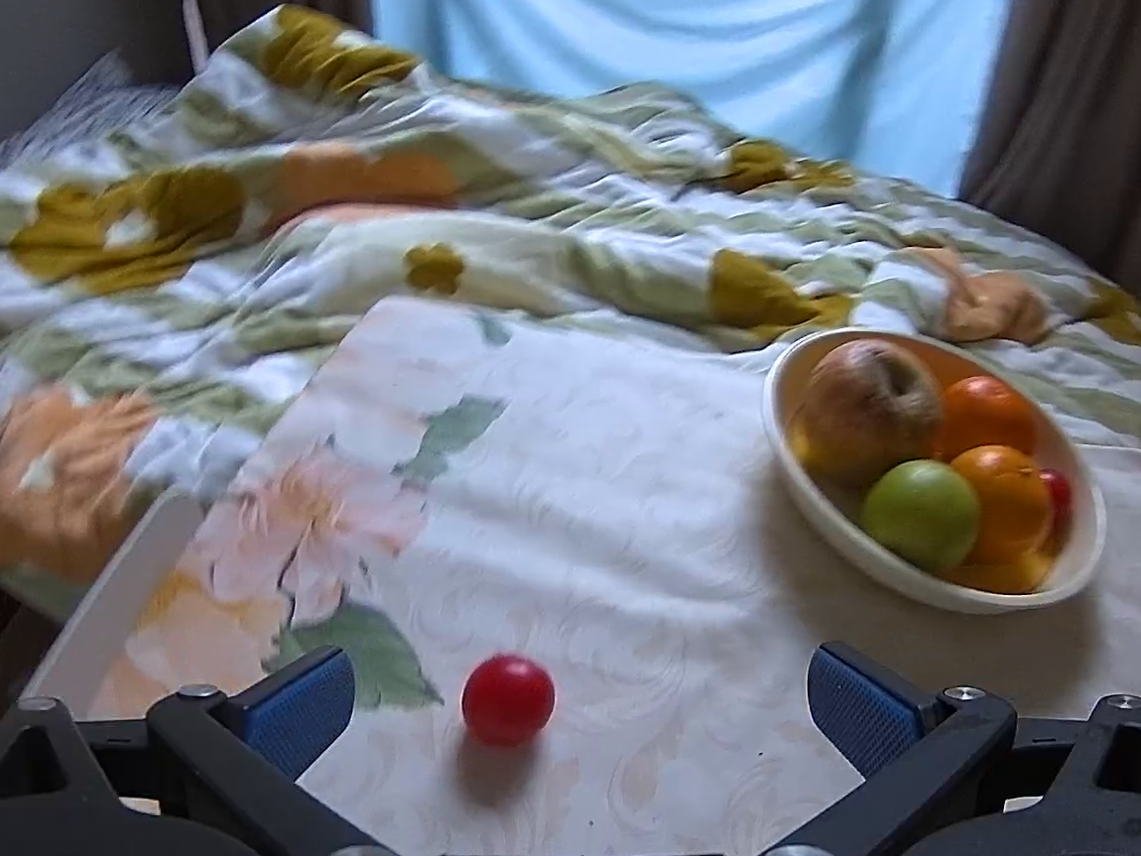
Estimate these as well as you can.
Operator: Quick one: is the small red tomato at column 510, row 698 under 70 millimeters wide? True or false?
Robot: true
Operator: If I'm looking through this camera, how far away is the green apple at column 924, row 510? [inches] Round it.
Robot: roughly 11 inches
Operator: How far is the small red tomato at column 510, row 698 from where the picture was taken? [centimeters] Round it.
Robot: roughly 23 centimeters
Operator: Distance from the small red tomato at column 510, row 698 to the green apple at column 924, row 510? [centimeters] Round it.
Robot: roughly 18 centimeters
